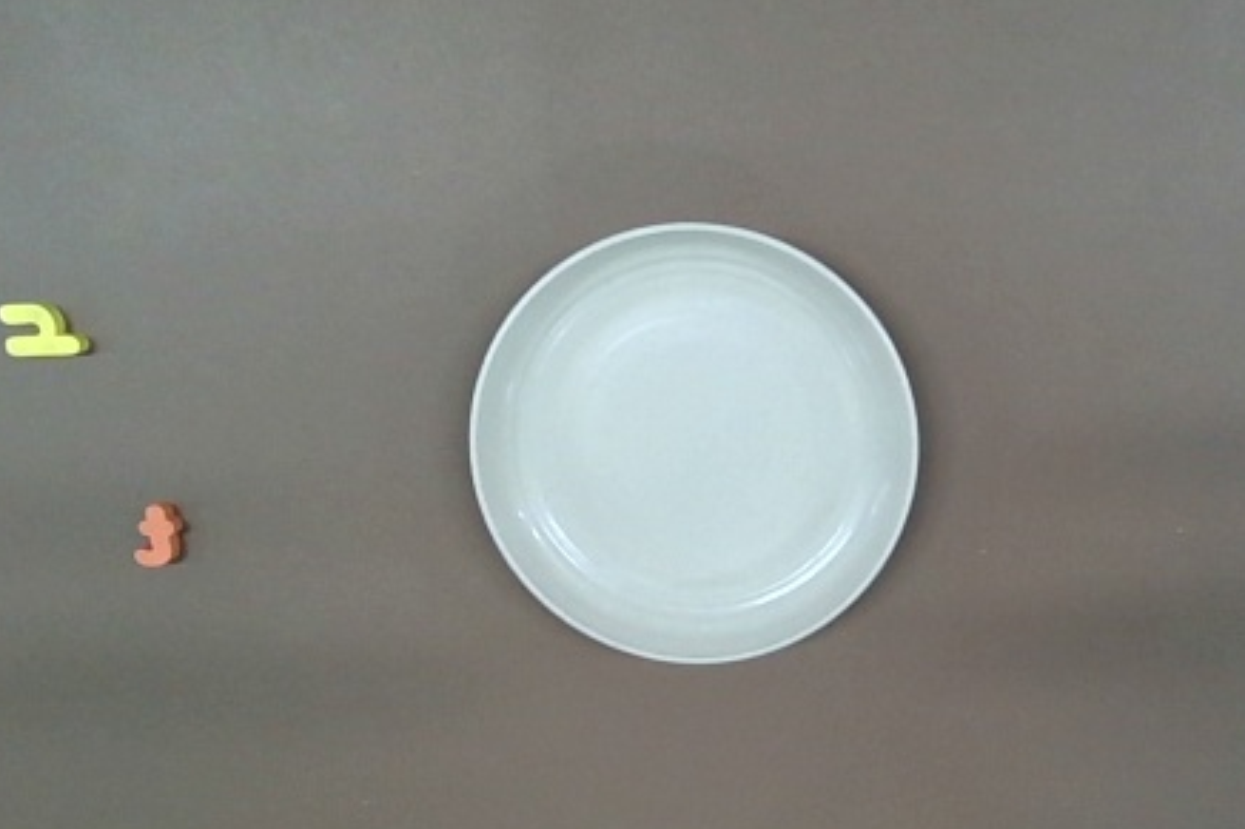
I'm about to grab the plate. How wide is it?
About 19.7 centimeters
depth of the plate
About 50.4 centimeters
